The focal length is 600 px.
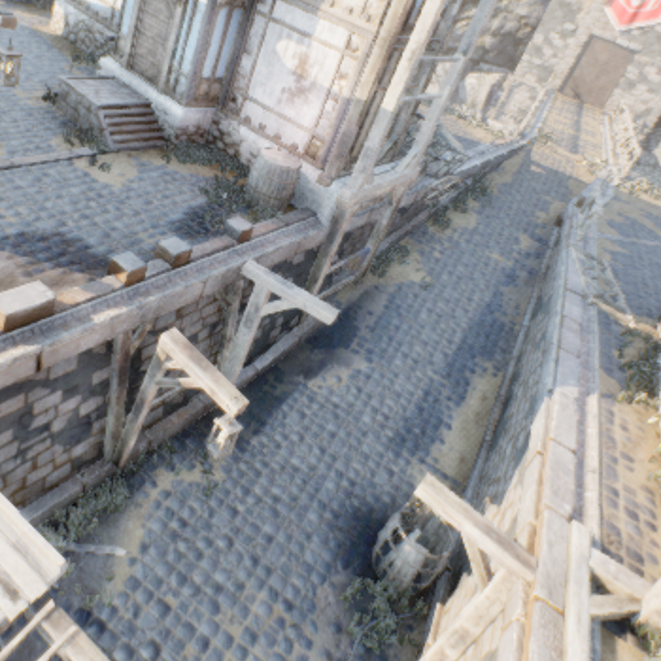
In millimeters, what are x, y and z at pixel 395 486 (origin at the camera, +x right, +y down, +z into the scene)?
(1122, 2857, 12644)

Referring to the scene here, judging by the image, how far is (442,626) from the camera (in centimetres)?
1029

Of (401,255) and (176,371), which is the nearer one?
(176,371)

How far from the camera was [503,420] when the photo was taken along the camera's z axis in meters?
13.8

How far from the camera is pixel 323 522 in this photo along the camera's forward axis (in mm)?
11423

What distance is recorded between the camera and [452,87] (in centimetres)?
1334

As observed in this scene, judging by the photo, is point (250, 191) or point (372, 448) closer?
point (250, 191)

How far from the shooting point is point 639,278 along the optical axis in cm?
1723

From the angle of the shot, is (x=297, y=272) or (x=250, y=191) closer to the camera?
(x=250, y=191)

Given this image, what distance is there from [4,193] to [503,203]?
17136 millimetres

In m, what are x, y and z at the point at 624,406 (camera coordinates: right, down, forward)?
(4.89, 1.15, 11.67)

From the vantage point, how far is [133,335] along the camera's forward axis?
917 centimetres

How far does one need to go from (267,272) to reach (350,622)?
5506mm

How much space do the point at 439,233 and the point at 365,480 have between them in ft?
31.2

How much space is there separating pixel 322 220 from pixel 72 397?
21.5ft

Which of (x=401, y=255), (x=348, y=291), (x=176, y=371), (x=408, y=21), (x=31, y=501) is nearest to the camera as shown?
(x=31, y=501)

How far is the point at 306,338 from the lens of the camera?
47.9ft

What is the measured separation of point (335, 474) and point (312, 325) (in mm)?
3642

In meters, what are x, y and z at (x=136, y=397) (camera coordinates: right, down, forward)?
(-2.95, 0.98, 9.07)

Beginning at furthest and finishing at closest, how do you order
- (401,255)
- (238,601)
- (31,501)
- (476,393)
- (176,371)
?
(401,255)
(476,393)
(176,371)
(238,601)
(31,501)

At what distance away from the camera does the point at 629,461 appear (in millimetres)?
10426

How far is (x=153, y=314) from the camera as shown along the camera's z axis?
9.01 m

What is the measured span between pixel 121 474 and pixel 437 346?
8.47 metres
